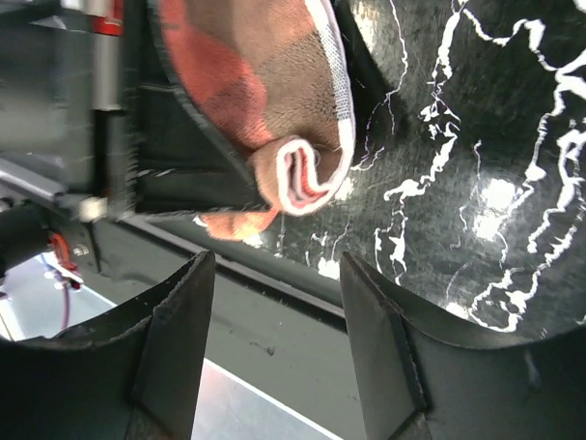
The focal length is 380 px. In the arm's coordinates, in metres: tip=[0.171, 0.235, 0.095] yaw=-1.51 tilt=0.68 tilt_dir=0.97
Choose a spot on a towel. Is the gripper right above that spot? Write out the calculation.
Towel: at (254, 41)
Spot straight below the gripper: (362, 185)
Error right in the picture ≈ -0.060 m
Error up in the picture ≈ 0.076 m
Picture right, in the arm's axes = (cos(yaw), sin(yaw)) = (cos(-1.51), sin(-1.51)) = (0.061, -0.998)
Picture up, in the arm's axes = (-sin(yaw), cos(yaw)) = (0.998, 0.061)
Move = error right × picture right + error up × picture up = -0.060 × (0.061, -0.998) + 0.076 × (0.998, 0.061) = (0.072, 0.065) m
New position = tip + move = (0.171, 0.235) + (0.072, 0.065) = (0.243, 0.300) m
Length of the move = √(0.072² + 0.065²) = 0.097 m
Lined up (within 0.02 m)? 0.097 ≥ 0.02, so no
